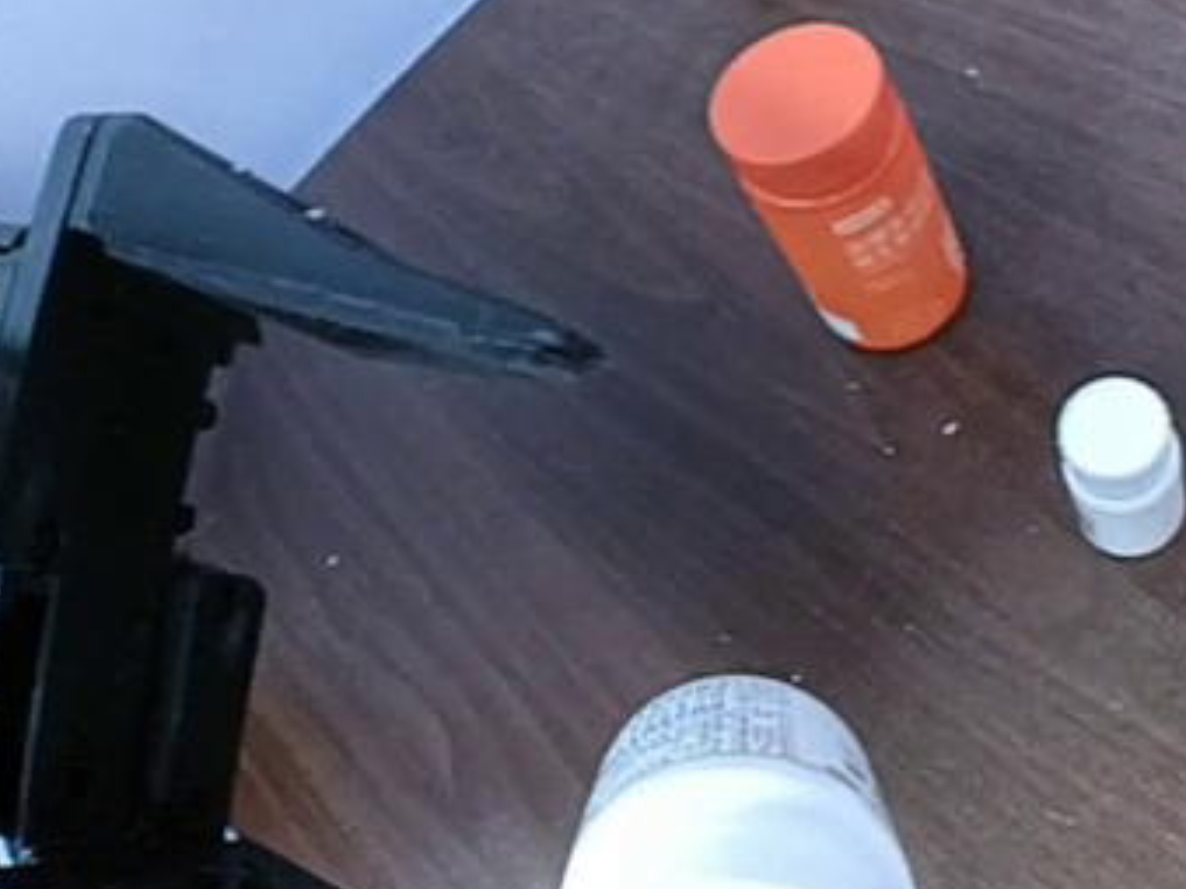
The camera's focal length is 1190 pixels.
[request] how far is it the cap at 1117,446 to the lid at 809,103
[centimetres]
[reply] About 12.5 cm
[request] Of the white bottle at 739,883 and the lid at 809,103, which has the smaller depth?
[reply] The white bottle
[request] Tell me the width of the cap at 1117,446 in the real world. [centimetres]
[reply] About 3.0 cm
[request] Please check if the lid at 809,103's width goes beyond 2.5 cm. Return a boolean.
[reply] True
